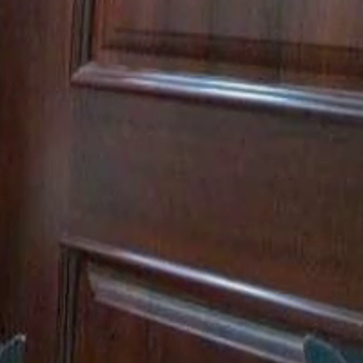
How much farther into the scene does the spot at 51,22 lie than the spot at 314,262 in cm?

9.1

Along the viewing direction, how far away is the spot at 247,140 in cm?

53.8

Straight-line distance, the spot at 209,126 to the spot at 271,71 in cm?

6.7

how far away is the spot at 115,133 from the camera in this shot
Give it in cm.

59.1

